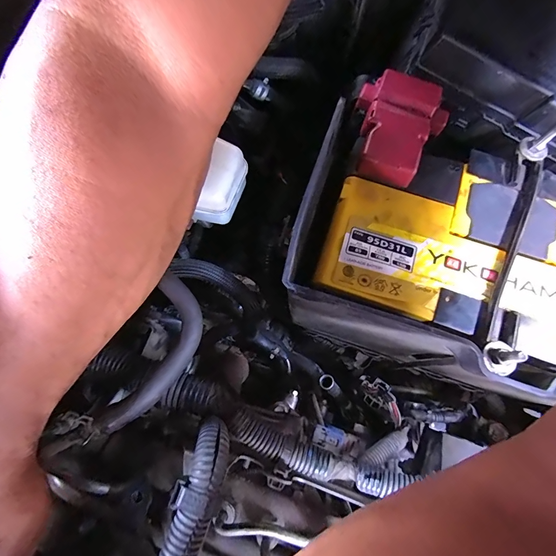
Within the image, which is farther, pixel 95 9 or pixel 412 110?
pixel 412 110

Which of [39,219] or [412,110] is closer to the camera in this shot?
[39,219]

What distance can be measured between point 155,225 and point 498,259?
0.904ft

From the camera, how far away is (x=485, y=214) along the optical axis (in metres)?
0.303

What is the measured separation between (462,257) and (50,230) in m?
0.295

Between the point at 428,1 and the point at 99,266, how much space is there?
414mm

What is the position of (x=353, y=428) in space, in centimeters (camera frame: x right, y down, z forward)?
(8.9, 17.6, 40.2)

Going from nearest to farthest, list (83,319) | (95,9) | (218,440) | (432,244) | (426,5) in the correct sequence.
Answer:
1. (95,9)
2. (83,319)
3. (218,440)
4. (432,244)
5. (426,5)

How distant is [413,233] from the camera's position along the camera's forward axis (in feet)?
0.958

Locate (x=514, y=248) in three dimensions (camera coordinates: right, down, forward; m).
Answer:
(0.203, -0.026, 0.291)

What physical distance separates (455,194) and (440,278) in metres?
0.085

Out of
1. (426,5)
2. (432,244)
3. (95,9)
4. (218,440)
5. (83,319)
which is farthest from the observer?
(426,5)

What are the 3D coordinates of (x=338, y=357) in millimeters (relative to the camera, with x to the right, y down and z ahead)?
(91, 119, 510)

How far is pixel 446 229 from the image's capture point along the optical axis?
0.296 meters

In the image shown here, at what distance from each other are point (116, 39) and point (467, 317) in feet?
0.961

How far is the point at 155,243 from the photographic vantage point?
0.190m

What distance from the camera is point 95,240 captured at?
0.164 metres

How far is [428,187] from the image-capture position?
1.007 ft

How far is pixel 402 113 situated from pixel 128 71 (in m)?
0.229

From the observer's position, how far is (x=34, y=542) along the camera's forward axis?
200 mm

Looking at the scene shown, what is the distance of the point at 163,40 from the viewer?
146 mm

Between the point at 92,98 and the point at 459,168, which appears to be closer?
the point at 92,98

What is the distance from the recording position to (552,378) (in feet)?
0.786
